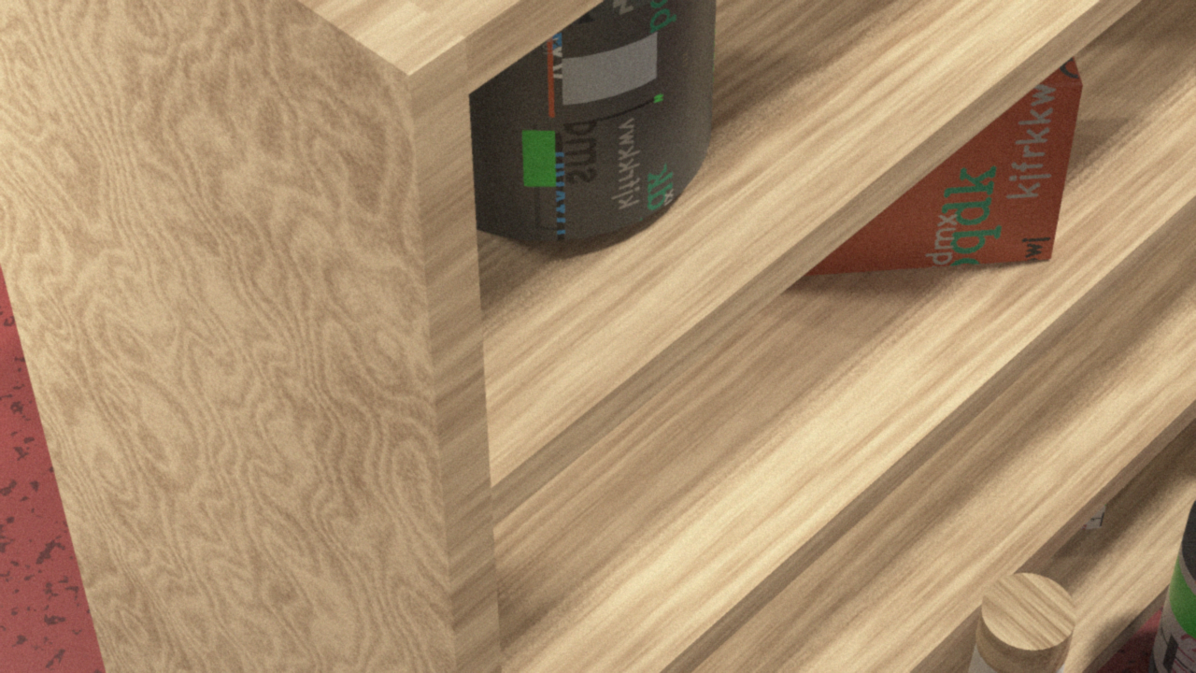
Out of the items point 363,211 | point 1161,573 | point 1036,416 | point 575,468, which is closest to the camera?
point 363,211

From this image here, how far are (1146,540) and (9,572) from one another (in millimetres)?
491

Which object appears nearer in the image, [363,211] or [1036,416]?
[363,211]

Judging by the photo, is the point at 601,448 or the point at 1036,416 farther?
the point at 1036,416

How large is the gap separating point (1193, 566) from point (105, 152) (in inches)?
21.33

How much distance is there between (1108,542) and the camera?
110.5 cm

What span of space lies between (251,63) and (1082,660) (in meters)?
0.631

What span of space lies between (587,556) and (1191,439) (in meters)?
0.471

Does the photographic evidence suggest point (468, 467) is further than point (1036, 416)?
No

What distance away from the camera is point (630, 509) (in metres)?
0.767

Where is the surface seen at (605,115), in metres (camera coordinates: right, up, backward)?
(0.002, 0.053, -0.613)

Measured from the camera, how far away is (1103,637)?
1.072m

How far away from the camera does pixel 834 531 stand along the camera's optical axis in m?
0.772

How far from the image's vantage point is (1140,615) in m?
1.083

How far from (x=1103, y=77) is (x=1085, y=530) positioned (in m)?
0.280

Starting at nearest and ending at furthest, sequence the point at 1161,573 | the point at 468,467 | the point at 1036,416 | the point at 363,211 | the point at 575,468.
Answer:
the point at 363,211
the point at 468,467
the point at 575,468
the point at 1036,416
the point at 1161,573

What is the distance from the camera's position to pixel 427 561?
1.991ft

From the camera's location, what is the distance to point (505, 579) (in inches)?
29.54

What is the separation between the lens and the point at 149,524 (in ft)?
2.408

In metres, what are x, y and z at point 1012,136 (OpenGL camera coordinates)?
(0.127, 0.061, -0.791)

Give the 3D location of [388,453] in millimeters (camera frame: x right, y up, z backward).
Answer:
(-48, -27, -588)

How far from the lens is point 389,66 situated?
0.489 m

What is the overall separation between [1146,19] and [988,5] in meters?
0.224
